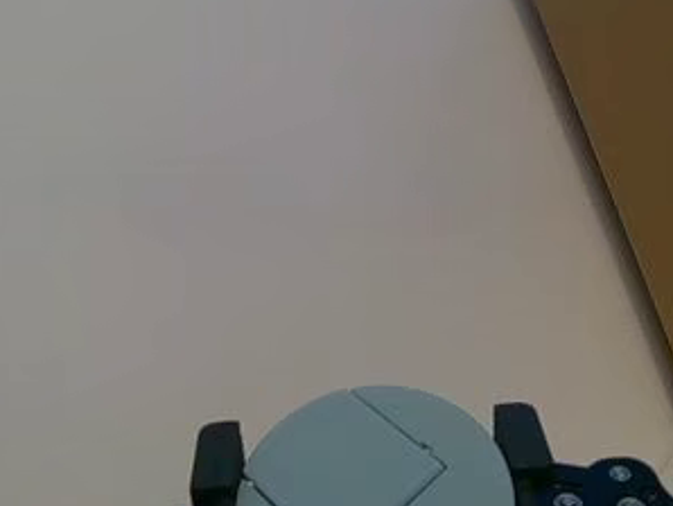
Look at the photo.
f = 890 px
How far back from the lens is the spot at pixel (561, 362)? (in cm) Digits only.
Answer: 79
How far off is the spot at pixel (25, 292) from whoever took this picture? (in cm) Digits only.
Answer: 45
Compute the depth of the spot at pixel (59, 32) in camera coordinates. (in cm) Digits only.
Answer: 48
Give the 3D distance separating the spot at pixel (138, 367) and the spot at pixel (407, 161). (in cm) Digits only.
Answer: 29
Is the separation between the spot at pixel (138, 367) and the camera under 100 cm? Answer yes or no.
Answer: yes
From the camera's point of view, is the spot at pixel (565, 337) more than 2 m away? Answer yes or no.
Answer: no
